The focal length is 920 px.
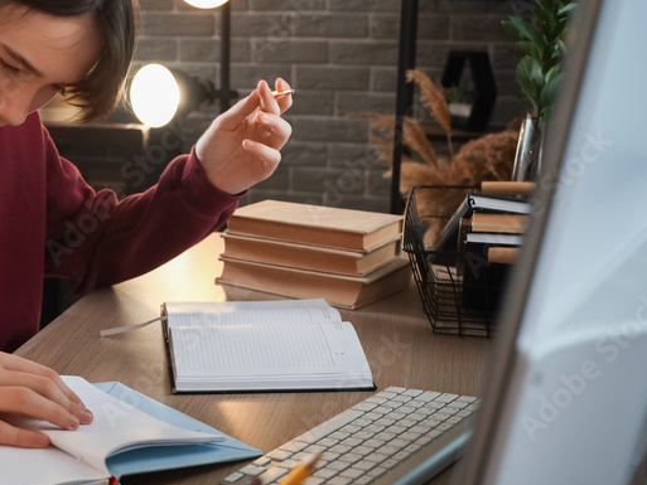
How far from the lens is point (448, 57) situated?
2.58 m

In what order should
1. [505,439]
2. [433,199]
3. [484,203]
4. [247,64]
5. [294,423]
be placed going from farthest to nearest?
1. [247,64]
2. [433,199]
3. [484,203]
4. [294,423]
5. [505,439]

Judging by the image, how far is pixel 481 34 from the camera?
8.92 ft

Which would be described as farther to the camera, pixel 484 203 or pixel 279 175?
pixel 279 175

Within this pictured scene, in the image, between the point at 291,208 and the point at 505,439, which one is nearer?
the point at 505,439

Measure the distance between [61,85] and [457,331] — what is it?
555 millimetres

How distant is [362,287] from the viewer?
1233mm

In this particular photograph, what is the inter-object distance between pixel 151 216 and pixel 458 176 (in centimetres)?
53

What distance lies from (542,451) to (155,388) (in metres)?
0.66

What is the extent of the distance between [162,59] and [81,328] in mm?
1917

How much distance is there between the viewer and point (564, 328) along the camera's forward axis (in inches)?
13.0

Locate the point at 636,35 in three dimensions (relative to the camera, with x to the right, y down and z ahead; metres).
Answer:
(0.11, -0.07, 0.34)

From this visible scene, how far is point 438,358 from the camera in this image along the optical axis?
1.07 m

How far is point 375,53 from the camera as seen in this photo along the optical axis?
111 inches

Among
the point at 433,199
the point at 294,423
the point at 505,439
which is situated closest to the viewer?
the point at 505,439

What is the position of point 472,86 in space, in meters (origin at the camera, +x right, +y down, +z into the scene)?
(0.41, -0.43, 2.57)

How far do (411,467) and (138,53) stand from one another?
233cm

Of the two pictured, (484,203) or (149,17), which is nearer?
(484,203)

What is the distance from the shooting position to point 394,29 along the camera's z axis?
2.78 m

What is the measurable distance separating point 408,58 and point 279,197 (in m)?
0.78

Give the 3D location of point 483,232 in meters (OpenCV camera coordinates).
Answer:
(0.19, -0.01, 1.15)

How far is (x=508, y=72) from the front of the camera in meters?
2.73

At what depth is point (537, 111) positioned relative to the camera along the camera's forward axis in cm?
136
